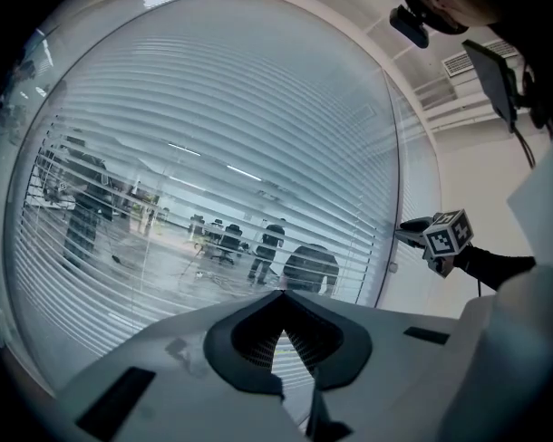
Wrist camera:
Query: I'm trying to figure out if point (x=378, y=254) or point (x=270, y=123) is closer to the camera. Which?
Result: point (x=270, y=123)
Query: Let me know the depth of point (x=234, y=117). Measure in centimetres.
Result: approximately 17.1 centimeters
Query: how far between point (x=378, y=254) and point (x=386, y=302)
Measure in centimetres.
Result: approximately 19.1 centimeters
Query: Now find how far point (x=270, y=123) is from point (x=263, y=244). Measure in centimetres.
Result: approximately 18.7 centimeters
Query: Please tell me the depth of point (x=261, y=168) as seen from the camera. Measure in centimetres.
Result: approximately 18.6 centimeters
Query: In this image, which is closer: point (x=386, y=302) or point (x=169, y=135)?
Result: point (x=169, y=135)
